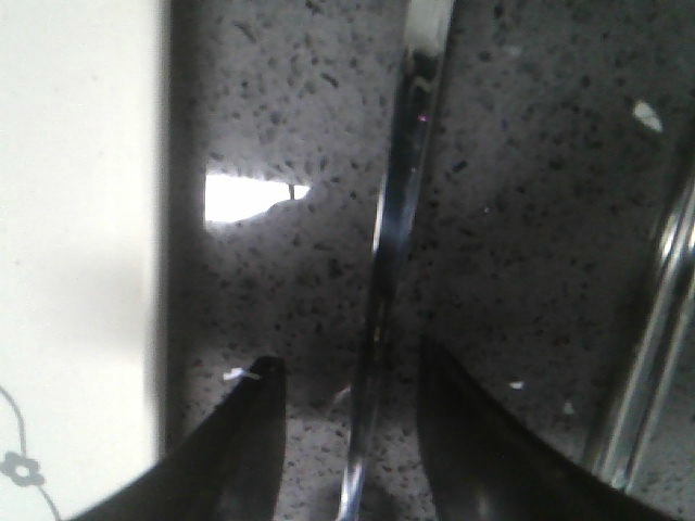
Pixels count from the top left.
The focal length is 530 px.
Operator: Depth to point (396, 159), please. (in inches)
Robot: Its depth is about 4.5 inches.
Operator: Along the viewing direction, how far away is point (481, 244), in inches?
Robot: 4.7 inches.
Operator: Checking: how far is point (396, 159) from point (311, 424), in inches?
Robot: That's roughly 2.8 inches.
